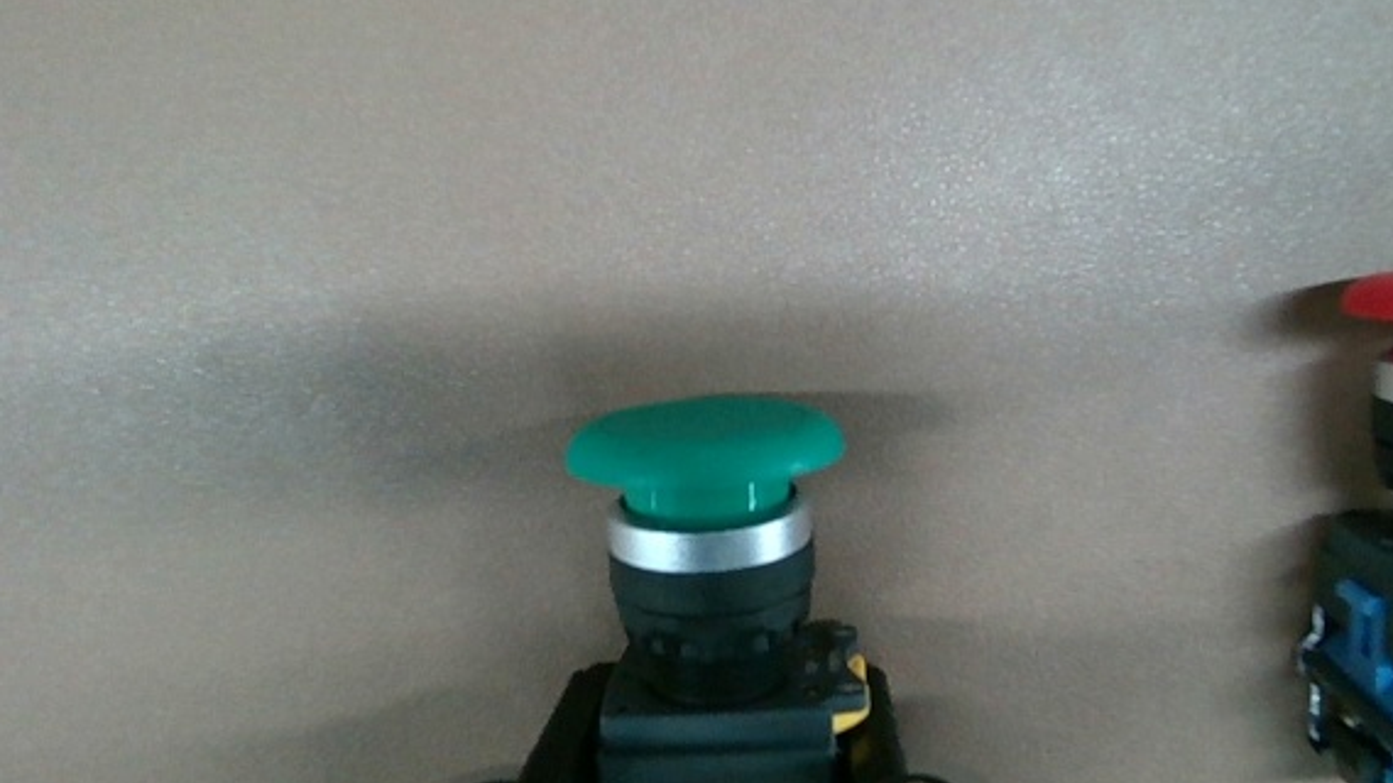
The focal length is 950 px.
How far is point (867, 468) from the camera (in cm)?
15.0
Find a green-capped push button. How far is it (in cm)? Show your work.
Position in the image: (703, 463)
Edges: (566, 463), (831, 463)
Size in the image = 831 − 566 = 265 px
True size ≈ 3.6 cm
Depth = focal length × true size ÷ size in the image = 950 × 3.6 ÷ 265 = 12.9 cm
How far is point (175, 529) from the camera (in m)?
0.154
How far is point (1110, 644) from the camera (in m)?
0.151
